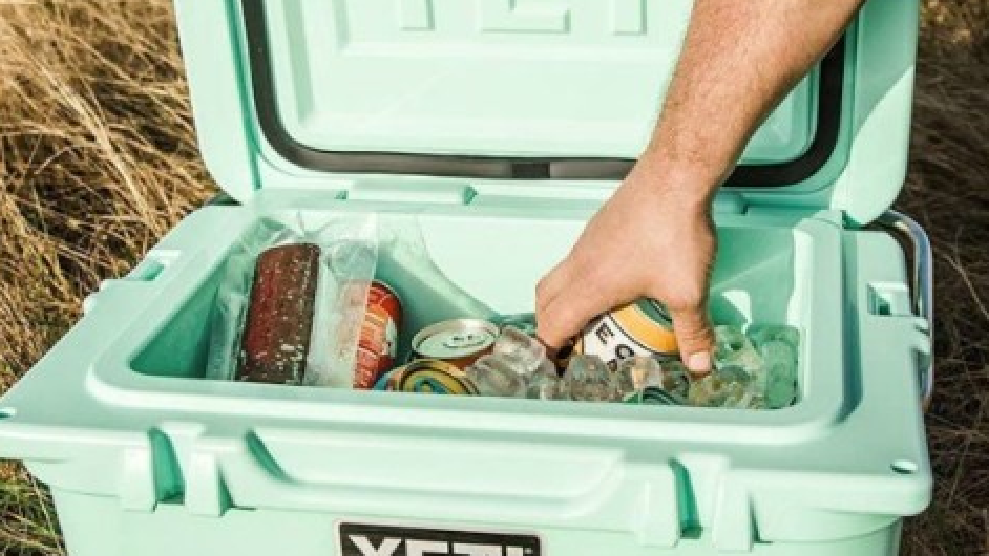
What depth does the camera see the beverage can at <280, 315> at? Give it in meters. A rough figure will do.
Approximately 1.19 meters.

